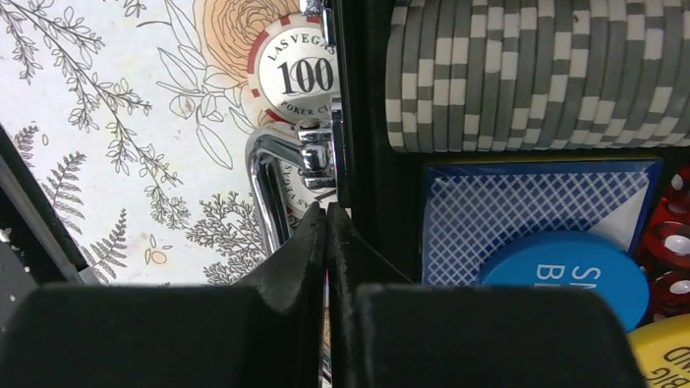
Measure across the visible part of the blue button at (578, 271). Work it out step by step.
True size ≈ 4.7 cm
Edge pixels: (502, 248), (649, 294)
Size in the image = √((649 - 502)² + (294 - 248)²) = 154 px
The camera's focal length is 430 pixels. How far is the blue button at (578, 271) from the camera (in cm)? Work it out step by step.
Depth = focal length × true size / size in the image = 430 × 4.7 / 154 = 13.1 cm
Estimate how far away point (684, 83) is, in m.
0.087
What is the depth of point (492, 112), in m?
0.095
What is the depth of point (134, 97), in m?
0.154
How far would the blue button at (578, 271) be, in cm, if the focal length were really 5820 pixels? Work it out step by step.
Depth = focal length × true size / size in the image = 5820 × 4.7 / 154 = 177.6 cm
